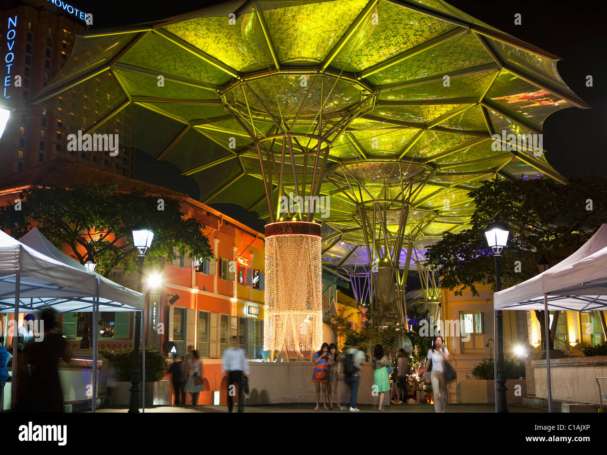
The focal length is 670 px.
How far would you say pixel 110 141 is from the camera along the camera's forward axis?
22819mm

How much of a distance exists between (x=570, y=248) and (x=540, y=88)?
593 centimetres

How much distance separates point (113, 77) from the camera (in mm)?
25602

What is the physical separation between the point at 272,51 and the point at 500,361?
1309 centimetres

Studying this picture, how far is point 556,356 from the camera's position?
74.0ft

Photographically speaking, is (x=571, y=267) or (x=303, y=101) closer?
(x=571, y=267)

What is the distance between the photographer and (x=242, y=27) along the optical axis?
70.1 ft

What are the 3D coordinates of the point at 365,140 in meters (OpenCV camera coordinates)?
(3.07, -4.33, 33.40)

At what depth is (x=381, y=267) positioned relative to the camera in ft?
123

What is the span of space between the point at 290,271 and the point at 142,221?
7410 millimetres

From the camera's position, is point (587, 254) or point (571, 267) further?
point (587, 254)

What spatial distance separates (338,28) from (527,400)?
45.8ft

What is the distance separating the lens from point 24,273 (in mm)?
9942

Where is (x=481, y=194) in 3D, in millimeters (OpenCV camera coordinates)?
(6775, -1241, 25633)

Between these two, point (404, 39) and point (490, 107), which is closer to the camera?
point (404, 39)

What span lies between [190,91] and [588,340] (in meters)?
26.8

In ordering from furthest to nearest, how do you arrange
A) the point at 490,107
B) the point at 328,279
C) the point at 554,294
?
the point at 328,279 → the point at 490,107 → the point at 554,294

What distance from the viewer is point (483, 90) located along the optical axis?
26227 millimetres

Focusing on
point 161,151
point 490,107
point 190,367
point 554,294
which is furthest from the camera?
point 161,151

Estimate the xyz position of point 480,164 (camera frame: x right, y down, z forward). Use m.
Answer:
(9.79, -3.50, 37.33)

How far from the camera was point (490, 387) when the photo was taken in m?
26.3

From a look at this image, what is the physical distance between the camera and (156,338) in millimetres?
36258

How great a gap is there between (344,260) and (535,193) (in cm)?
3984
